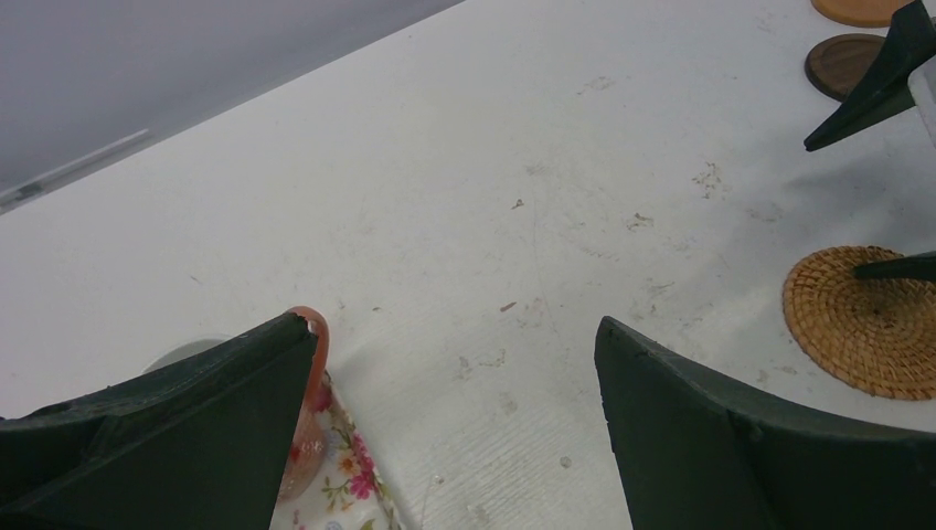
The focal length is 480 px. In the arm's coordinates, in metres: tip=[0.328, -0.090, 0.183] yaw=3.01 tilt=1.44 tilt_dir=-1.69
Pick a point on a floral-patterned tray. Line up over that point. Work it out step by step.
Floral-patterned tray: at (346, 501)
Spot straight below the gripper: (491, 445)
Offset right in the picture ≈ -0.089 m
Offset up in the picture ≈ -0.032 m
Picture right, in the arm's axes = (cos(yaw), sin(yaw)) = (cos(3.01), sin(3.01)) = (-0.991, 0.131)
Picture up, in the arm's axes = (-sin(yaw), cos(yaw)) = (-0.131, -0.991)
Move = offset right × picture right + offset up × picture up = -0.089 × (-0.991, 0.131) + (-0.032) × (-0.131, -0.991) = (0.092, 0.020) m
Goal = tip + move = (0.328, -0.090) + (0.092, 0.020) = (0.420, -0.070) m
Distance to move = √(0.092² + 0.020²) = 0.094 m
Lined up before moving (within 0.02 m)? 0.094 ≥ 0.02, so no
